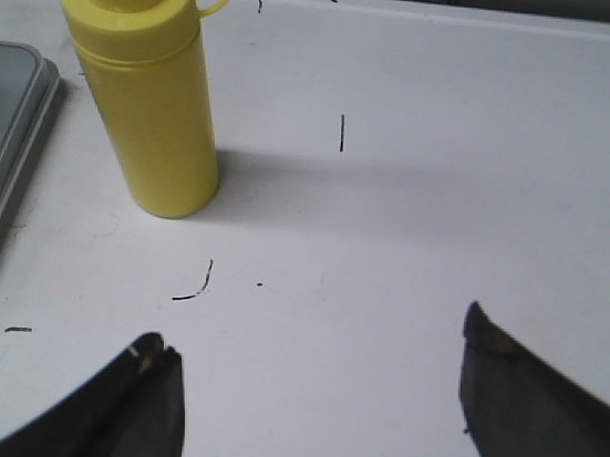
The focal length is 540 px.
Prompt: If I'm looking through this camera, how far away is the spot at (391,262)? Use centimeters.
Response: 37.5

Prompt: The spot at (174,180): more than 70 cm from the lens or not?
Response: no

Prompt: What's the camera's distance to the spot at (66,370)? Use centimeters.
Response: 32.5

